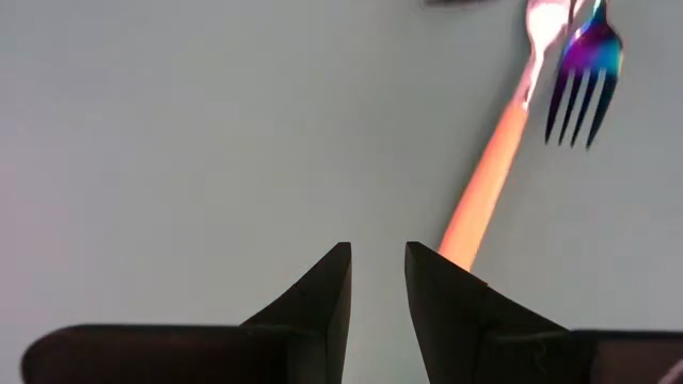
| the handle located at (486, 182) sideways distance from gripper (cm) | right 6.6 |
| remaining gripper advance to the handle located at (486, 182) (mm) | 81 |
